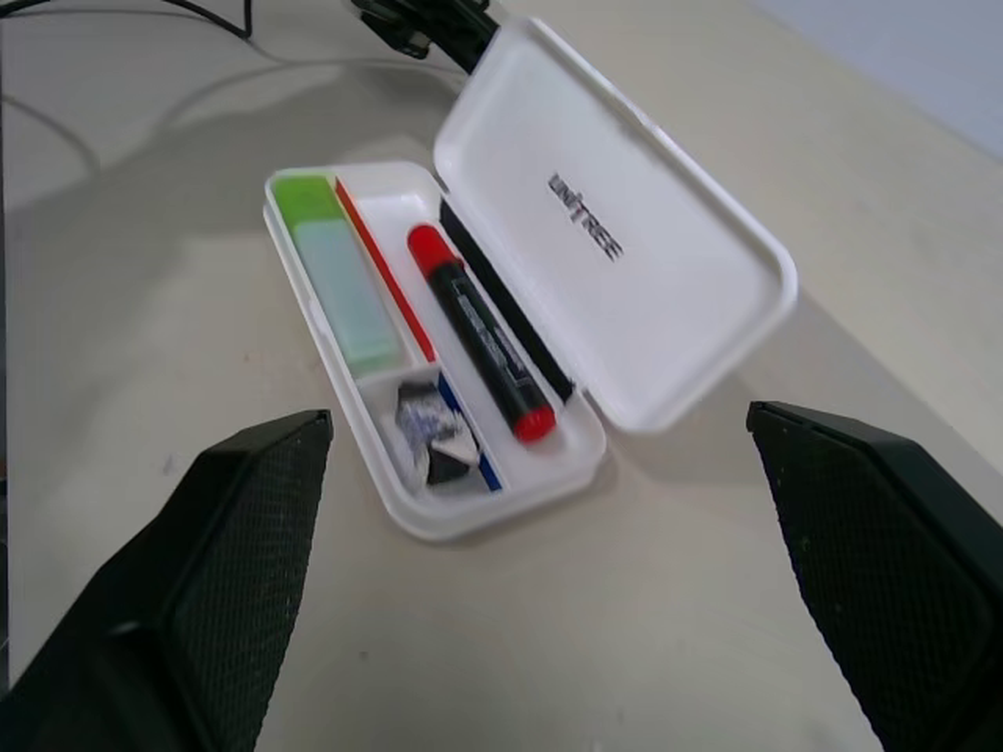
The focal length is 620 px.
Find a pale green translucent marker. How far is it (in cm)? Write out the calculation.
Pixel: (322, 234)
Opposite edges: (312, 283), (364, 260)
Span in pixels = sqrt((364 - 312)^2 + (283 - 260)^2) = 57 px
True span: about 2.5 cm
Distance from the camera = focal length * true span / span in pixels = 620 * 2.5 / 57 = 27.2 cm
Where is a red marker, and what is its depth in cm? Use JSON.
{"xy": [521, 400], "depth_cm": 23.3}
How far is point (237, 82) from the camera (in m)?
0.355
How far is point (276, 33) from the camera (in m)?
0.400
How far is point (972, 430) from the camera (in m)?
0.303
